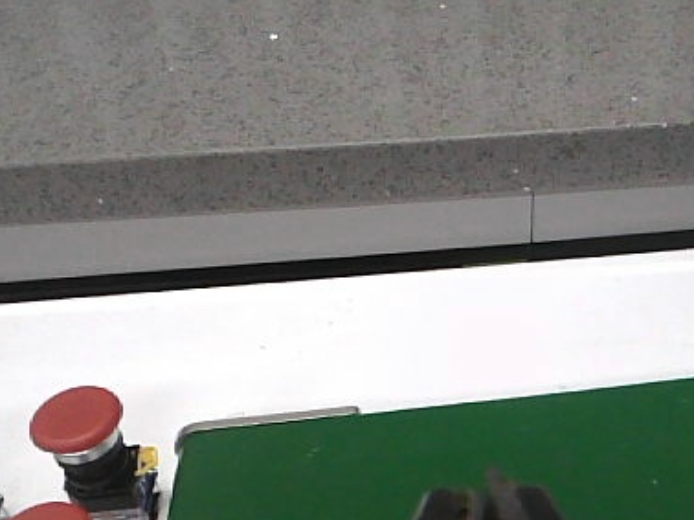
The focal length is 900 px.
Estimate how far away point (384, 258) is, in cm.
58.4
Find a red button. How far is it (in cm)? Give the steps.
Pixel: (79, 418)
Edge pixels: (32, 419), (118, 419)
Size in pixels = 118 − 32 = 86 px
Physical size ≈ 3.6 cm
Depth = focal length × physical size ÷ size in pixels = 900 × 3.6 ÷ 86 = 37.7 cm
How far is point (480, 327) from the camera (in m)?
0.540
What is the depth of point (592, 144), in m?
0.527
